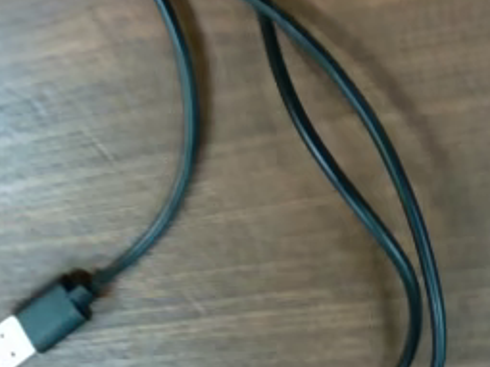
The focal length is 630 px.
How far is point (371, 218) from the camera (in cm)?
15.5
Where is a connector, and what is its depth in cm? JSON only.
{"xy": [56, 312], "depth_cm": 16.6}
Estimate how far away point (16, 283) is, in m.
0.174
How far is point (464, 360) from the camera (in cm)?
16.7
